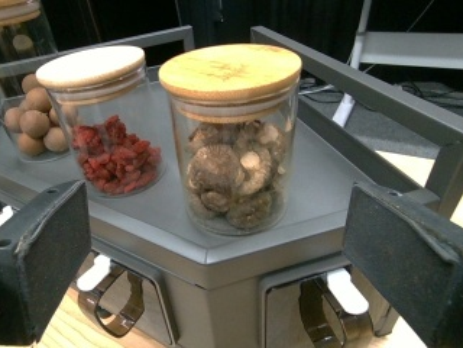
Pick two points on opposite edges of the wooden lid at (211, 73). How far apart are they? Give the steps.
Actual span ≈ 6.3 cm
Endpoints: (159, 73), (298, 73)
Apparent span = 298 - 159 = 139 px
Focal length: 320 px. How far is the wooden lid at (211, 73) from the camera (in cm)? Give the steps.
Depth = focal length · actual span / apparent span = 320 · 6.3 / 139 = 14.5 cm
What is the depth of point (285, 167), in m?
0.16
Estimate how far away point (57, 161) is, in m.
0.27
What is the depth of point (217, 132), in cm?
14.1
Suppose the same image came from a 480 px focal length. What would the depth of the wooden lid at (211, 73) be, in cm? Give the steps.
Depth = focal length · actual span / apparent span = 480 · 6.3 / 139 = 21.8 cm
